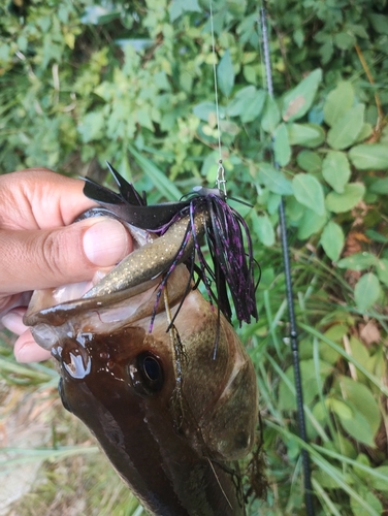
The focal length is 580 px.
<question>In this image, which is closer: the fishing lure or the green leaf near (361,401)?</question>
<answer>fishing lure</answer>
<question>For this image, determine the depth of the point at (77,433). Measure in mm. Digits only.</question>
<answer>487</answer>
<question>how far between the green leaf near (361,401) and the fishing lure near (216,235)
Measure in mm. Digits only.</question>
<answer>202</answer>
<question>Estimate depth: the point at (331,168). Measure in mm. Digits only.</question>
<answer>308</answer>
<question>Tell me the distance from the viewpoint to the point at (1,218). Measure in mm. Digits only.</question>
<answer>287</answer>
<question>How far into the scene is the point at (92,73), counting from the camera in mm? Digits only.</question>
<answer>476</answer>
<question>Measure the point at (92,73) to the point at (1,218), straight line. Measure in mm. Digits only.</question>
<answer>231</answer>
